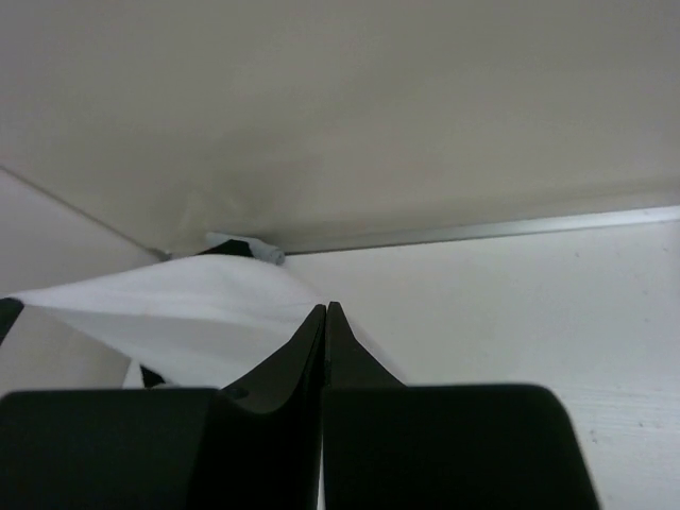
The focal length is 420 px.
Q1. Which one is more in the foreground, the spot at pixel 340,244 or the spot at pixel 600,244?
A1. The spot at pixel 600,244.

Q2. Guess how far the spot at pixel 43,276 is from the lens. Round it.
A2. 73 centimeters.

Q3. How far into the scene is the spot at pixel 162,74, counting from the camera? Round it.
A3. 41 centimeters.

